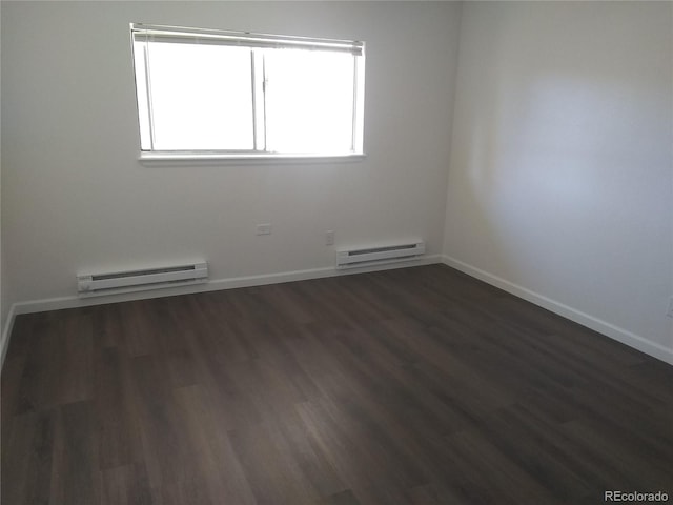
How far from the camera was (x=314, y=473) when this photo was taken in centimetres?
190

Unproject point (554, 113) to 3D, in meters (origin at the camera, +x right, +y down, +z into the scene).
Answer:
(1.56, -0.99, 3.36)

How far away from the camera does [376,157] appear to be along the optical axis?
4.18 meters

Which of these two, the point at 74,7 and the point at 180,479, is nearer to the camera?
the point at 180,479

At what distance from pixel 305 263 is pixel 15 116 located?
7.60ft

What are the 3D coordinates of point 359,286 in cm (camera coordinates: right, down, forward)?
(19, 29, 404)

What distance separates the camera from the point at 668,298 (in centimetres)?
279

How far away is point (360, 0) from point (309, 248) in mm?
2046

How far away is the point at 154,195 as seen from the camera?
3.49 metres

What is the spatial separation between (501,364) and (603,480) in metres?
0.94

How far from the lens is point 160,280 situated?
3.58m

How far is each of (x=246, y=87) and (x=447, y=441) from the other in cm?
290

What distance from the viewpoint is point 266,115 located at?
3771 millimetres

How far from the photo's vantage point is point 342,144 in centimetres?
416

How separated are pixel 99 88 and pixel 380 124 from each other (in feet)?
7.19

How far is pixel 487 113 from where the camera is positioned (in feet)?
13.1

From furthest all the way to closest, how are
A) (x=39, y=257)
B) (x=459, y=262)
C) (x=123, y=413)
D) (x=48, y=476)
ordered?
(x=459, y=262)
(x=39, y=257)
(x=123, y=413)
(x=48, y=476)

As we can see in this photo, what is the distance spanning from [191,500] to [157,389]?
841 mm

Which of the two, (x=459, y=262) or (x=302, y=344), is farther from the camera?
(x=459, y=262)

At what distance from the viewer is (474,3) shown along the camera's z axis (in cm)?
396

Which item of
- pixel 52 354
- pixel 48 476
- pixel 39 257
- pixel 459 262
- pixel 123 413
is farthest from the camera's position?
pixel 459 262

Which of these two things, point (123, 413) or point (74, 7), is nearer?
point (123, 413)

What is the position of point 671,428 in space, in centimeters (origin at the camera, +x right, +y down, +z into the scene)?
(158, 83, 222)
